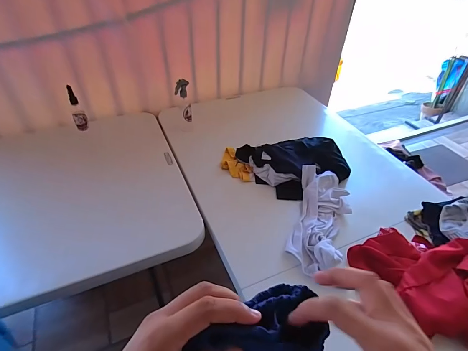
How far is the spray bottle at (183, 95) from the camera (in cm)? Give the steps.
Endpoints: (182, 78), (185, 121)
Physical span ≈ 16.5 cm
Span in the image = sqrt((185 - 182)^2 + (121 - 78)^2) = 43 px
Focal length ≈ 290 px
Depth = focal length * physical span / span in the image = 290 * 16.5 / 43 = 111.3 cm
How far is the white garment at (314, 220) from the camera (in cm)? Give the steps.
Endpoints: (331, 172), (309, 276)
Physical span ≈ 30.0 cm
Span in the image = sqrt((331 - 309)^2 + (276 - 172)^2) = 106 px
Depth = focal length * physical span / span in the image = 290 * 30.0 / 106 = 82.1 cm
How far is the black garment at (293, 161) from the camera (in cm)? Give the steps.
Endpoints: (236, 158), (338, 146)
Physical span ≈ 33.9 cm
Span in the image = sqrt((338 - 236)^2 + (158 - 146)^2) = 103 px
Depth = focal length * physical span / span in the image = 290 * 33.9 / 103 = 95.4 cm
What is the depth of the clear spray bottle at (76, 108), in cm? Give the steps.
Endpoints: (66, 85), (88, 128)
Physical span ≈ 17.9 cm
Span in the image = sqrt((88 - 66)^2 + (128 - 85)^2) = 48 px
Depth = focal length * physical span / span in the image = 290 * 17.9 / 48 = 108.1 cm
